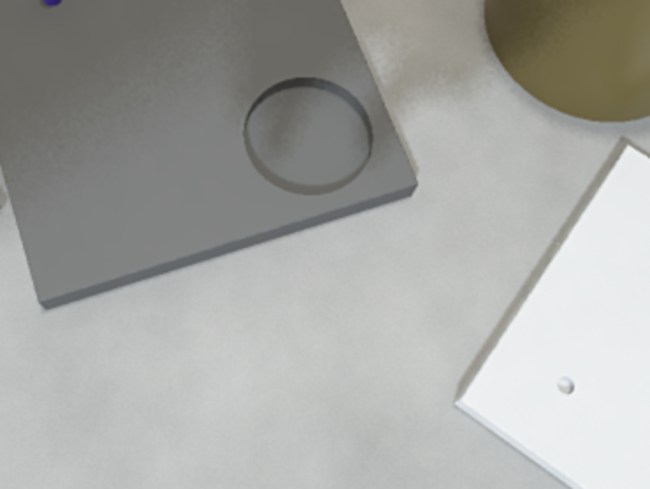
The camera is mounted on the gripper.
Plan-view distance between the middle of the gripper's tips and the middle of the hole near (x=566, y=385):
5 inches
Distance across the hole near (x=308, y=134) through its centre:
2 inches
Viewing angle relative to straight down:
20°
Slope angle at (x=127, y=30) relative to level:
0°
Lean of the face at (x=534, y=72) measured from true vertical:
1°
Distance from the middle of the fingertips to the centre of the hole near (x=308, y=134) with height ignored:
5 inches
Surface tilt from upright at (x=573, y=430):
90°
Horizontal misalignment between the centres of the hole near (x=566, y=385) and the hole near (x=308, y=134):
5 inches
